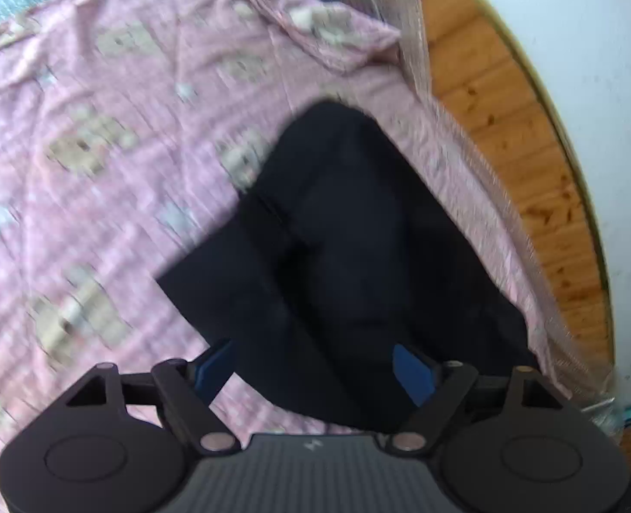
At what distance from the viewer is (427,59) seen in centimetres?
46.1

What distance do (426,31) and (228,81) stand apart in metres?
0.423

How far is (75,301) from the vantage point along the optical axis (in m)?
0.156

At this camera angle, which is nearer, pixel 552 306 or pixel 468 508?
pixel 468 508

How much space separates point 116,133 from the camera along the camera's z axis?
0.645 feet

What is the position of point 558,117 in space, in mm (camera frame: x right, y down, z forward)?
(457, -268, 429)

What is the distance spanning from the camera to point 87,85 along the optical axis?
18.3cm

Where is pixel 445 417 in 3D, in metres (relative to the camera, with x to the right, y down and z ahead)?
(0.031, 0.038, 0.064)

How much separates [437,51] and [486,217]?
1.145 ft

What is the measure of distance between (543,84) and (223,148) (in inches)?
22.35

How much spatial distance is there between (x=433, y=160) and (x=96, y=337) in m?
0.523

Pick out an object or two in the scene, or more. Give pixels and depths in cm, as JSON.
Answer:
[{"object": "pink bedspread", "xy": [97, 195], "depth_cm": 18.0}]

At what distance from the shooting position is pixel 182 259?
209 millimetres

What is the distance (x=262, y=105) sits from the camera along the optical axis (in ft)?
0.976

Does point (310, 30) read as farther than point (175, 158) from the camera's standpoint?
Yes

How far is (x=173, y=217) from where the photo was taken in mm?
215

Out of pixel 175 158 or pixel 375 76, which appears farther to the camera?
pixel 375 76

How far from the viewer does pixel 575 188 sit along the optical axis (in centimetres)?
48.9
